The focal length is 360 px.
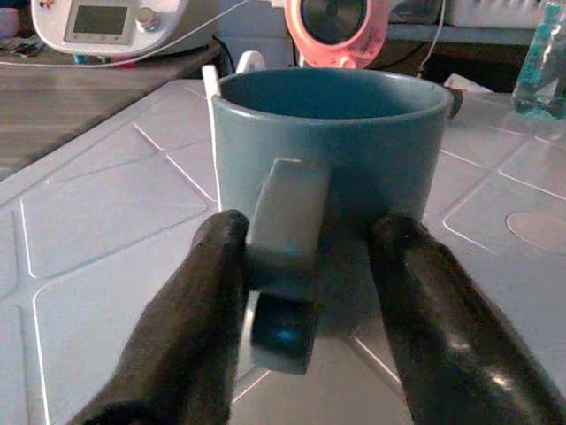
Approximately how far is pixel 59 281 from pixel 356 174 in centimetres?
14.3

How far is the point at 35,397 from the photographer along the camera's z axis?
0.372 ft

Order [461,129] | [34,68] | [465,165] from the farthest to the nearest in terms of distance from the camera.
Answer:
[34,68] > [461,129] > [465,165]

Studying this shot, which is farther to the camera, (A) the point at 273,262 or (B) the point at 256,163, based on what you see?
(B) the point at 256,163

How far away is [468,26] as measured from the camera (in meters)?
0.439

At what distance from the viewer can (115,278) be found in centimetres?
16.2

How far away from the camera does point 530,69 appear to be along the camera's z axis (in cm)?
38.2

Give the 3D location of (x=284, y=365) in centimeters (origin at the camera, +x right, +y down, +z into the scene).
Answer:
(0.0, 3.8, 8.8)

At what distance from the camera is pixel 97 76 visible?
0.515 m

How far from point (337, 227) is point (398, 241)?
0.020m

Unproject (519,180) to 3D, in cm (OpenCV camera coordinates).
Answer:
(16.9, -2.0, 25.7)

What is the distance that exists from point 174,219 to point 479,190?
0.199 m

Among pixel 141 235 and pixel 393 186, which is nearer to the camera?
pixel 393 186

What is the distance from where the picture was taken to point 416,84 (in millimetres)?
137

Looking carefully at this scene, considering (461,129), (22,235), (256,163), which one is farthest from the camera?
(461,129)

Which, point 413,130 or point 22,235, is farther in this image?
point 22,235

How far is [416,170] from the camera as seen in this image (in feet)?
0.337

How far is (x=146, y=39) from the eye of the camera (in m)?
0.538

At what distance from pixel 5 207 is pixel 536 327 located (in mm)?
280

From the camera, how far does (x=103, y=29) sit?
0.554 meters

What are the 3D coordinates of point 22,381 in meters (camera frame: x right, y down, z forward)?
(-0.086, 0.057, 0.118)

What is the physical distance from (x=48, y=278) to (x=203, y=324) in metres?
0.138

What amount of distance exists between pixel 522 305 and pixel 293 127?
13.4cm
